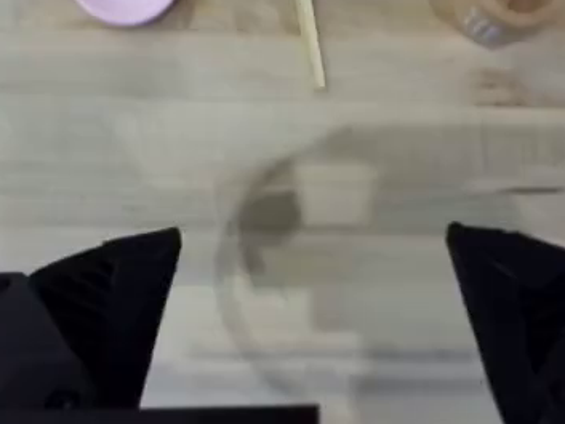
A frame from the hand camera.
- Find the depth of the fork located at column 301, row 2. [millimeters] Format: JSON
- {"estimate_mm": 402}
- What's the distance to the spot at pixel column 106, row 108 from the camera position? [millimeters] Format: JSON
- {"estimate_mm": 412}
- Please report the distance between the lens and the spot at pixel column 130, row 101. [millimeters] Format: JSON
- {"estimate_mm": 411}
